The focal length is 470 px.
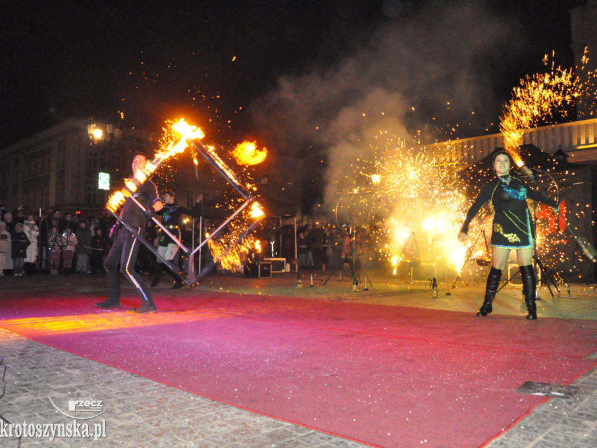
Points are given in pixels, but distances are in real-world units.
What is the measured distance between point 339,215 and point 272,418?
20.8 metres

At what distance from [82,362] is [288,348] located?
1.69 metres

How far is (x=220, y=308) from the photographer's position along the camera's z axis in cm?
715

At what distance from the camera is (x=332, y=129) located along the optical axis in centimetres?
2005

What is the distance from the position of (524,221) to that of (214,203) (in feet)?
43.8

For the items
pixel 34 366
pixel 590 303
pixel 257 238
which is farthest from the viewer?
pixel 257 238

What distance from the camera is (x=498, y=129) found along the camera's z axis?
17.3 metres

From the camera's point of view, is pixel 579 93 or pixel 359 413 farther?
pixel 579 93

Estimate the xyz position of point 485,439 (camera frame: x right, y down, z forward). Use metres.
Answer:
(0.86, 1.00, 2.16)

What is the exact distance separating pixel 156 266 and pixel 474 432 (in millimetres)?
9151

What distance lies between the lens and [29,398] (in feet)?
8.95

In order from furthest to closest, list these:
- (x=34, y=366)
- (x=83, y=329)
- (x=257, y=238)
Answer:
(x=257, y=238) → (x=83, y=329) → (x=34, y=366)

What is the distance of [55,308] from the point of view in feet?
22.8

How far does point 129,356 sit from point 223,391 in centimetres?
129

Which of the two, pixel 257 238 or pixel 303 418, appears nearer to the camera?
pixel 303 418

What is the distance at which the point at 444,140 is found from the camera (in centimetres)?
1842

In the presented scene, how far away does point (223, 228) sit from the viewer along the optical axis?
18.1 metres

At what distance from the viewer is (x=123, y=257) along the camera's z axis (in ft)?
21.4

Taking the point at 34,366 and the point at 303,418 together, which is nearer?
the point at 303,418

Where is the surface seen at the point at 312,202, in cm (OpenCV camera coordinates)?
(76, -113, 2464)

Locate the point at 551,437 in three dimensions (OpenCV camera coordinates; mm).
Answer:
(1178, 990, 2178)

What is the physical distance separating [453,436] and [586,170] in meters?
11.9

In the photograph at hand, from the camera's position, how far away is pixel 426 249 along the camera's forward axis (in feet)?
44.1
